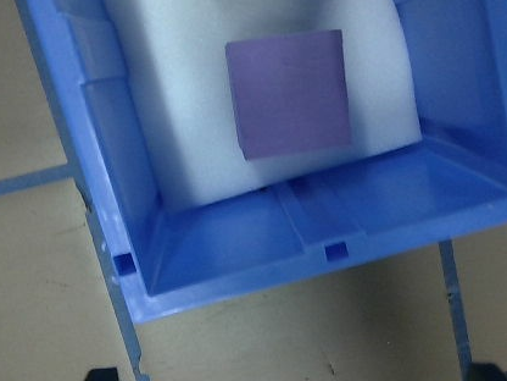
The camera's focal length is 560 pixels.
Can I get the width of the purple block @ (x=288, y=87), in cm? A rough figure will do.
about 6cm
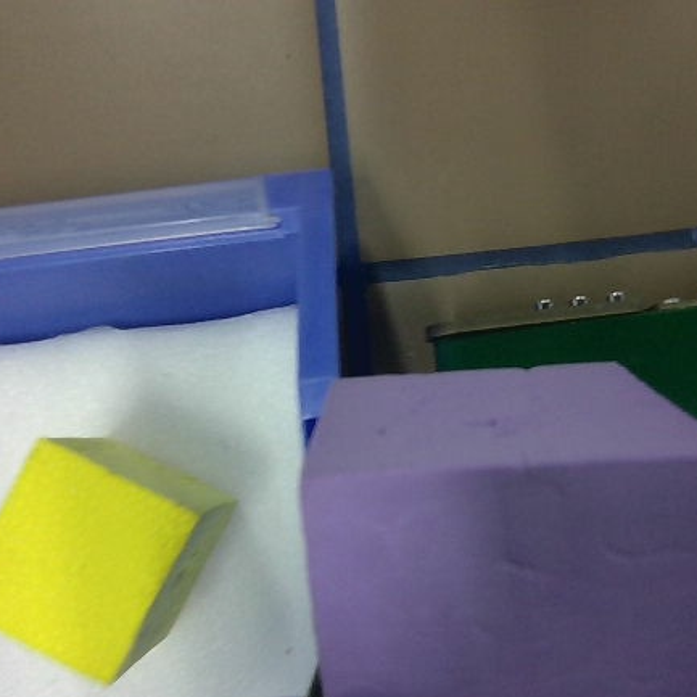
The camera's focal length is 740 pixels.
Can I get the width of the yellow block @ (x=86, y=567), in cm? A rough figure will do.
about 7cm
